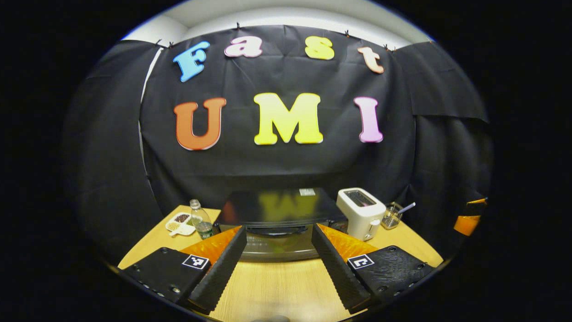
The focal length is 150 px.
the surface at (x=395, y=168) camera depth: 69.0 centimeters.
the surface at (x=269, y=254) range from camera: 31.2 centimeters.
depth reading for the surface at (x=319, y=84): 64.9 centimeters.
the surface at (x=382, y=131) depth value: 69.7 centimeters.
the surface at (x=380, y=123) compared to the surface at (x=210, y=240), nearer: The surface at (x=210, y=240).
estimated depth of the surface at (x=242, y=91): 60.7 centimeters.
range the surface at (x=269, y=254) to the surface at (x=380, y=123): 87.2 centimeters.
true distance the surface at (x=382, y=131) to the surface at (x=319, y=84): 46.0 centimeters.
